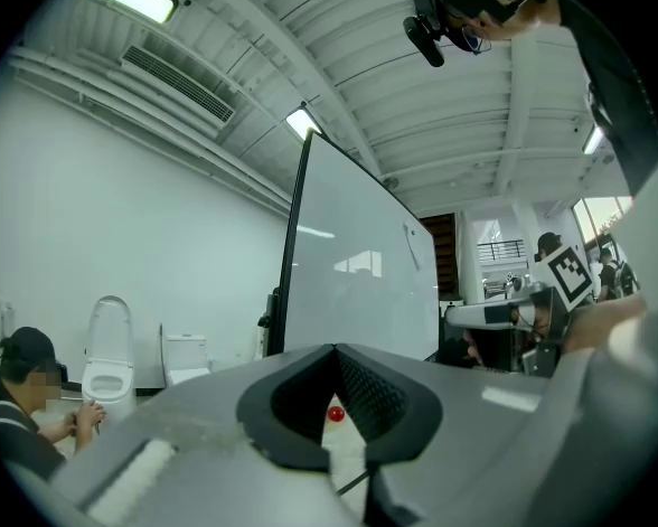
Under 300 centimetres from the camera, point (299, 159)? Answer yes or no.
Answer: Yes.
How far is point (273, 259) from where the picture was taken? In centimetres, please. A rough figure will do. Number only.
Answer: 245
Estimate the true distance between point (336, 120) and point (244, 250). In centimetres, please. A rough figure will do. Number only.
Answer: 187
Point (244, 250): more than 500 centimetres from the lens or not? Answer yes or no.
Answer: No.
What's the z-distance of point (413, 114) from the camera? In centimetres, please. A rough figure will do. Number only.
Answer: 117
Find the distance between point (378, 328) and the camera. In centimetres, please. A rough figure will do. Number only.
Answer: 58
